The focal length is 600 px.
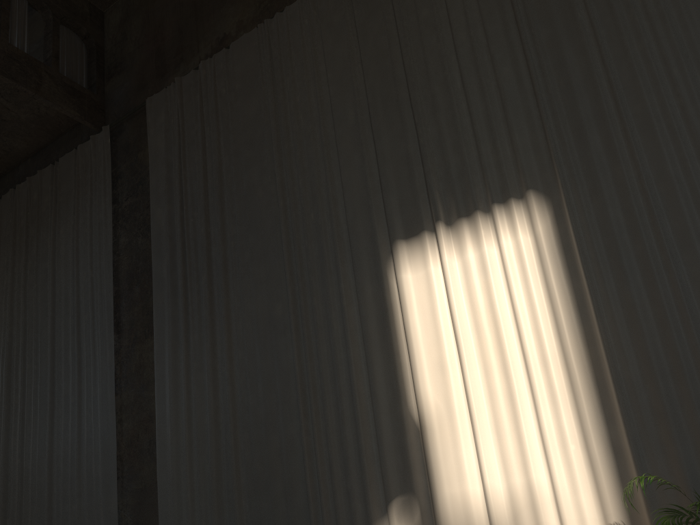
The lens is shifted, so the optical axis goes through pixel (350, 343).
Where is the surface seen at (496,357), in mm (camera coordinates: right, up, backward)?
(1510, -145, -6188)

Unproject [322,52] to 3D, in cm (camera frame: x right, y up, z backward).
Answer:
(-37, 402, -829)

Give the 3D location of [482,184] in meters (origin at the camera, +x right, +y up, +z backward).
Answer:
(1.48, 1.76, -6.67)

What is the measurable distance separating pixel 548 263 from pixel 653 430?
1.86 m

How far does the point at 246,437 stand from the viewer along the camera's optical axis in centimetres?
775

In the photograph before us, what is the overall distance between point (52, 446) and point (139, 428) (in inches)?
75.9

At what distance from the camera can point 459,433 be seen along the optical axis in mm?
6220

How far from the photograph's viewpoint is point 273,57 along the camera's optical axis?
28.7 feet

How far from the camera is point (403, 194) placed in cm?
713

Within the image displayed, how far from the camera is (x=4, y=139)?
11.8 m

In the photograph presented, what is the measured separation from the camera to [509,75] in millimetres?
6666

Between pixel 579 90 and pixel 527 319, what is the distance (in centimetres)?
244

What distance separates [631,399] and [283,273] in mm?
4486

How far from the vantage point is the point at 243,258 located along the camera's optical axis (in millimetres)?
8336

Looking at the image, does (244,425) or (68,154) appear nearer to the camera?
(244,425)

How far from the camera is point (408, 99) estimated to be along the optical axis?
290 inches

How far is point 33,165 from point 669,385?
12264 mm

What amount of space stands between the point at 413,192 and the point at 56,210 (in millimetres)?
7502

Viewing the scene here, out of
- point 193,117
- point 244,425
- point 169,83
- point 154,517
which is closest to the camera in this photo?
point 244,425

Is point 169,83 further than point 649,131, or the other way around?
point 169,83

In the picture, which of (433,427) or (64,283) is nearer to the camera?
(433,427)

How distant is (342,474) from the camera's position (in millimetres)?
6919

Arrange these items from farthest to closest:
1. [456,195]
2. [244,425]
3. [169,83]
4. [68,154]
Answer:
[68,154] → [169,83] → [244,425] → [456,195]
